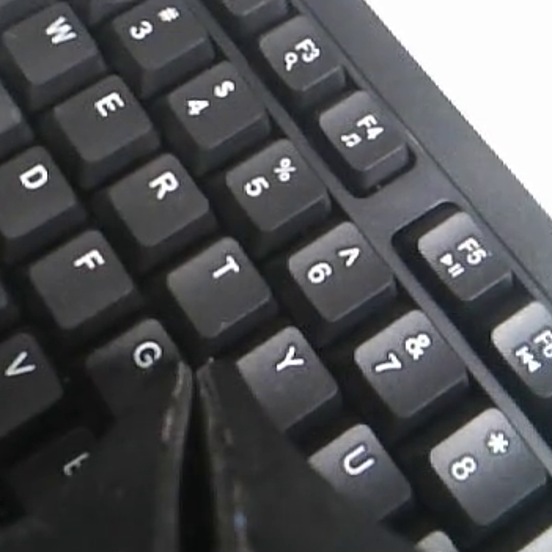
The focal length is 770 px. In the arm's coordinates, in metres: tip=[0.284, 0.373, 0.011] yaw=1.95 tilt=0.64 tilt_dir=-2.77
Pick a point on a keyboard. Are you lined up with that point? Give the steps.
Keyboard: pixel (315, 238)
Where the gripper would land if lowered straight down: (192, 459)
Error right in the image ≈ 0.021 m
Error up in the image ≈ 0.037 m
Image right, in the arm's axes = (cos(yaw), sin(yaw)) = (cos(1.95), sin(1.95)) = (-0.370, 0.929)
Image up, in the arm's axes = (-sin(yaw), cos(yaw)) = (-0.929, -0.370)
Move = error right × image right + error up × image up = 0.021 × (-0.370, 0.929) + 0.037 × (-0.929, -0.370) = (-0.042, 0.006) m
New position = tip + move = (0.284, 0.373) + (-0.042, 0.006) = (0.242, 0.379) m
Distance to move = √((-0.042)² + 0.006²) = 0.042 m
Lined up (within 0.02 m)? 0.042 ≥ 0.02, so no
